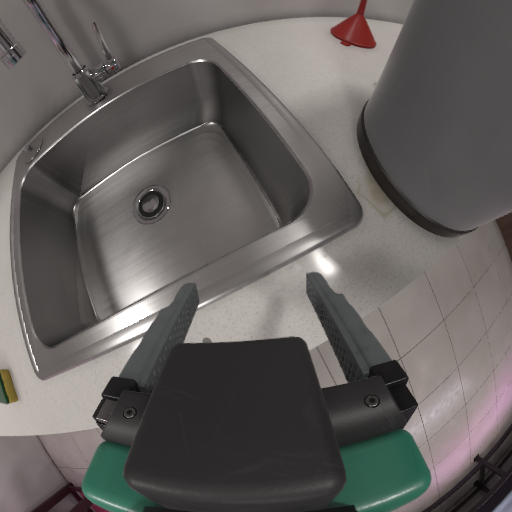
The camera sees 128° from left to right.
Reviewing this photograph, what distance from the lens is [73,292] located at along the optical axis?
1.169ft

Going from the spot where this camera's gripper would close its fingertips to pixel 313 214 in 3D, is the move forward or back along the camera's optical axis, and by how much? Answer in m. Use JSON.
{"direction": "forward", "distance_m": 0.074}

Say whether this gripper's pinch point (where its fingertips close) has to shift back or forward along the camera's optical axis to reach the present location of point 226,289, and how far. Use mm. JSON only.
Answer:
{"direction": "forward", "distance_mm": 59}

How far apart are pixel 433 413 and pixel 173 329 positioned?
178.2cm

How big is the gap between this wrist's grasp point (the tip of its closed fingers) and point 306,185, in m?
0.158

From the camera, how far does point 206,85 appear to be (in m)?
0.367

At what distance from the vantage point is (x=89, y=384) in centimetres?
20.9

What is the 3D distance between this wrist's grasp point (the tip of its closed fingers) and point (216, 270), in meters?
0.075

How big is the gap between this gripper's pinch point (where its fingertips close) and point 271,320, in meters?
0.072

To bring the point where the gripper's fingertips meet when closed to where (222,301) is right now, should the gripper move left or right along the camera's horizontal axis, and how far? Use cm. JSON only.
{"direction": "left", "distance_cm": 3.1}

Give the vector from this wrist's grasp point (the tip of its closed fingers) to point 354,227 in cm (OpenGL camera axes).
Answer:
(11.3, 5.6, -7.1)

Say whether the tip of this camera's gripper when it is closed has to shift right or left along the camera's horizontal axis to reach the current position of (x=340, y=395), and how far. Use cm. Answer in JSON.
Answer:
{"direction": "right", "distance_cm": 2.6}

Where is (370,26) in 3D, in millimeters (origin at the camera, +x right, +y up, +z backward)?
(329, 659, -355)

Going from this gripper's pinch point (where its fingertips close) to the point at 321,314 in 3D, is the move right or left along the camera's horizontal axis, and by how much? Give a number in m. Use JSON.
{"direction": "right", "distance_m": 0.041}

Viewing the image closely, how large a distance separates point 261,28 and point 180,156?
0.367 m

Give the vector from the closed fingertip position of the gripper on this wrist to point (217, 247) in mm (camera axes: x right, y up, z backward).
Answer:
(-67, 39, -247)

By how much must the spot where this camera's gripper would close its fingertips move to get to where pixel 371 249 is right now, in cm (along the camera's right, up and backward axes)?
(13.3, 3.1, -6.7)

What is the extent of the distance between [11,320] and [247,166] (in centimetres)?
55.7

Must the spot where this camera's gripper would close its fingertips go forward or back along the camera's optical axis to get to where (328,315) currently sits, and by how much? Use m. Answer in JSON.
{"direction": "back", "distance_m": 0.054}

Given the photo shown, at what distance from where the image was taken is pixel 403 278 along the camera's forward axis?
22.6 centimetres
